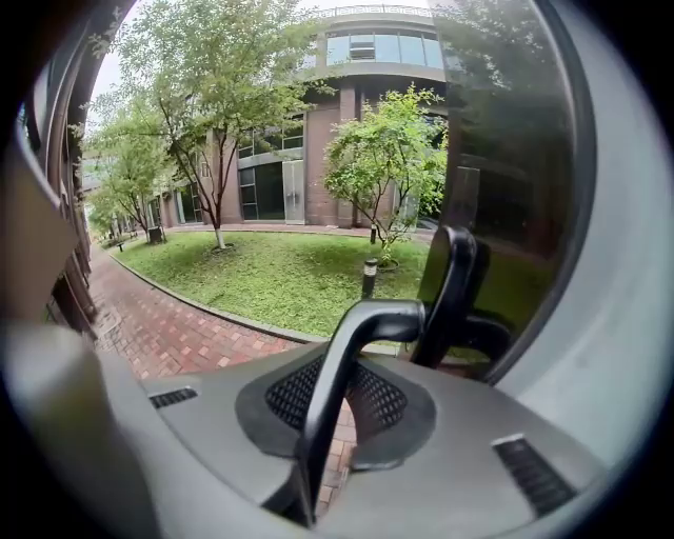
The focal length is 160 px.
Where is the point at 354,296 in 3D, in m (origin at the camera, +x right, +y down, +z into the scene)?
(0.196, 0.387, 1.953)

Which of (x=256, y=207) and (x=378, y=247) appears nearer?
(x=378, y=247)

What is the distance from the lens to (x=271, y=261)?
291.0cm

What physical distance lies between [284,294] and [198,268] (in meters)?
2.180

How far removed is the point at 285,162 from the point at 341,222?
10.950 feet

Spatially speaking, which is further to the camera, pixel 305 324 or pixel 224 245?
pixel 224 245

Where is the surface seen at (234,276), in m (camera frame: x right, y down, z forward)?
(-1.741, 0.181, 2.364)

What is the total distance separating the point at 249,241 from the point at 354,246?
114.98 inches

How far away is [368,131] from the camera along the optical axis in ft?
5.450

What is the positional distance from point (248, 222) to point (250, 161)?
278.1 centimetres

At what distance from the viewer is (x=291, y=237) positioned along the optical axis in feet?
14.762

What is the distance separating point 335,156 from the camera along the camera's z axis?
2.138 meters

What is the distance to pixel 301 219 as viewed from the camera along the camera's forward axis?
629.2cm

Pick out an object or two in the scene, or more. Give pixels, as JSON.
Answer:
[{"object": "black door handle", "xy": [357, 342]}]

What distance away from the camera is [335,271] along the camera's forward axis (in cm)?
257.4

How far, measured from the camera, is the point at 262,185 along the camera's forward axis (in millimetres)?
6067

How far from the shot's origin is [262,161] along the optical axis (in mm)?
5573

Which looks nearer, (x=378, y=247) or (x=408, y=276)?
(x=408, y=276)
